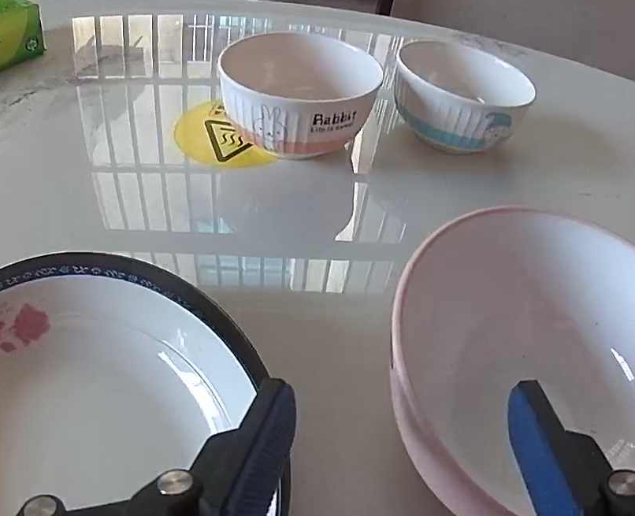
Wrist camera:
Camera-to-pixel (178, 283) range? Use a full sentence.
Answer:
Pixel (178, 283) lies at roughly 20.2 cm from the camera.
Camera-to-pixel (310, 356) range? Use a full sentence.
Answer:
Pixel (310, 356) lies at roughly 22.9 cm from the camera.
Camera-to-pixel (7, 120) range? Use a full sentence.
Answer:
Pixel (7, 120) lies at roughly 34.2 cm from the camera.
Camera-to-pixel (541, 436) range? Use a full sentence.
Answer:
Pixel (541, 436) lies at roughly 8.7 cm from the camera.
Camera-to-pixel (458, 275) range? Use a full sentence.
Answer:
Pixel (458, 275) lies at roughly 19.0 cm from the camera.
